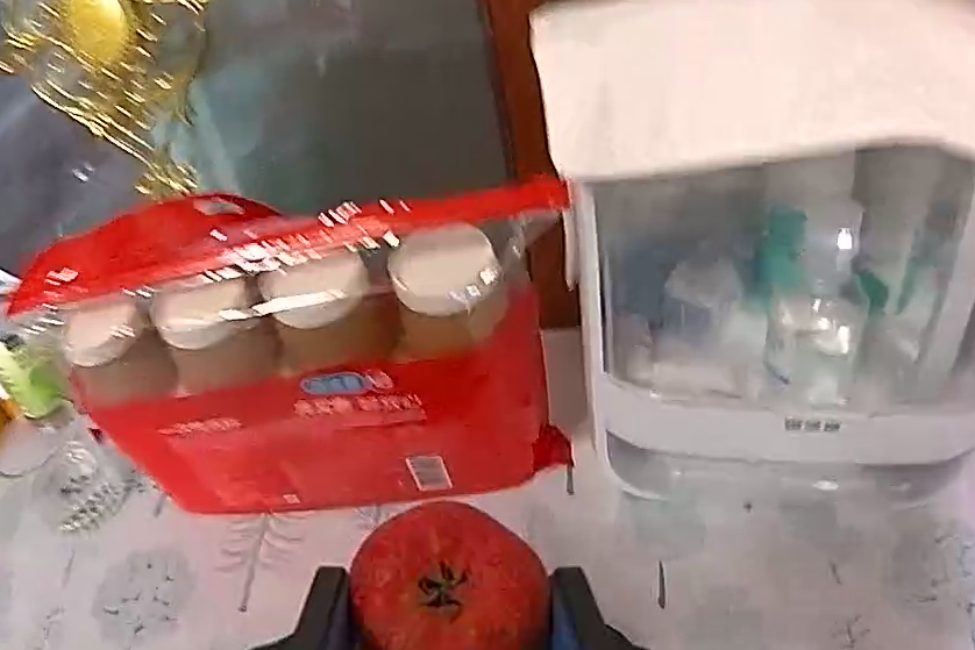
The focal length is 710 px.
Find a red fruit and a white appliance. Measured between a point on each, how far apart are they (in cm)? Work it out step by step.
Red fruit: pixel (448, 595), depth ≈ 10.8 cm
White appliance: pixel (824, 180), depth ≈ 28.4 cm
Difference in the image plane ≈ 21.7 cm
Depth difference = 28.4 − 10.8 = 17.6 cm
Straight-line distance = √(difference in the image plane² + depth difference²) = √(21.7² + 17.6²) = 27.9 cm
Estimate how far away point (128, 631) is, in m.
0.45
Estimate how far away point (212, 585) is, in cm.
46.5
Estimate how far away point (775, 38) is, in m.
0.25
